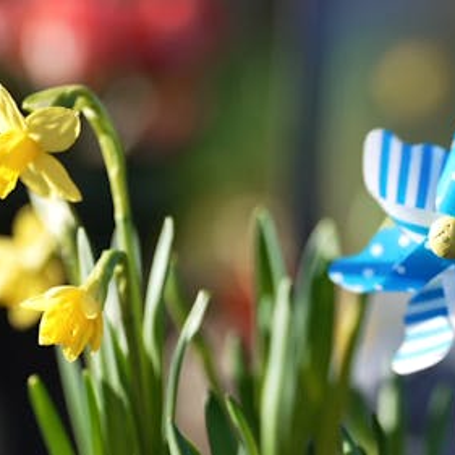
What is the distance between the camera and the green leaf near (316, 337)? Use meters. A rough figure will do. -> Its depth is about 0.82 meters.
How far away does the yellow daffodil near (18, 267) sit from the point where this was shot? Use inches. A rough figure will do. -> About 34 inches from the camera.
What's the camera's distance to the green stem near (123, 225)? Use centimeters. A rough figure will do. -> The camera is 78 centimeters from the green stem near (123, 225).
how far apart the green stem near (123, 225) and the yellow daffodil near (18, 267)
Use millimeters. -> 90 millimeters
